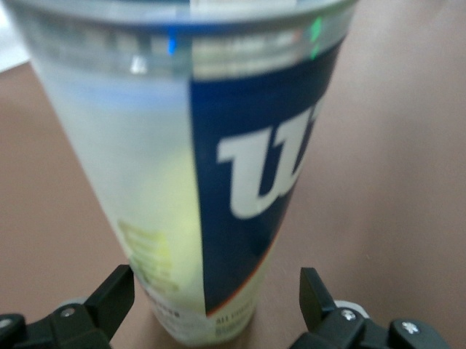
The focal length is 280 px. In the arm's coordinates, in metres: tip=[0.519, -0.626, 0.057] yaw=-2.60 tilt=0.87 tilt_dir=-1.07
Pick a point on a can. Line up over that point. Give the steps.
Can: at (211, 182)
Going straight down, the gripper lands at: (217, 284)
Offset right in the image ~ 0.000 m
Offset up in the image ~ -0.012 m (measured parallel to the ground, though from here the point appears above the landing spot)
Image right, in the arm's axes = (cos(yaw), sin(yaw)) = (cos(-2.60), sin(-2.60)) = (-0.857, -0.516)
Image up, in the arm's axes = (-sin(yaw), cos(yaw)) = (0.516, -0.857)
Move = offset right * image right + offset up * image up = 0.000 * (-0.857, -0.516) + (-0.012) * (0.516, -0.857) = (-0.006, 0.010) m
New position = tip + move = (0.519, -0.626) + (-0.006, 0.010) = (0.513, -0.616) m
Length of the move = sqrt((-0.006)**2 + 0.010**2) = 0.012 m
Lined up before moving (within 0.02 m)? 0.012 < 0.02, so yes
